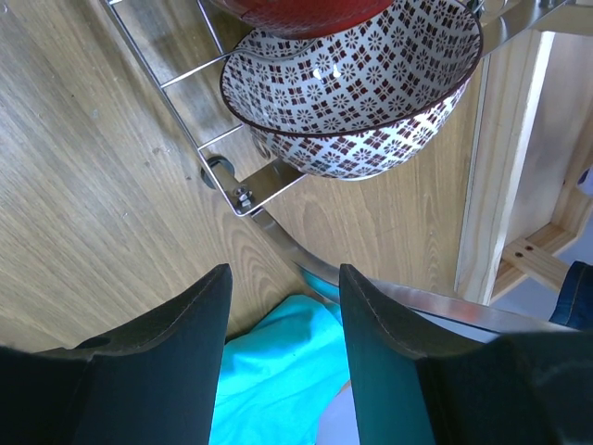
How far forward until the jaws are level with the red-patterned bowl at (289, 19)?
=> 5.1 cm
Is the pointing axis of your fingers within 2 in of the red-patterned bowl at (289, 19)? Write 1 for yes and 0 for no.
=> 0
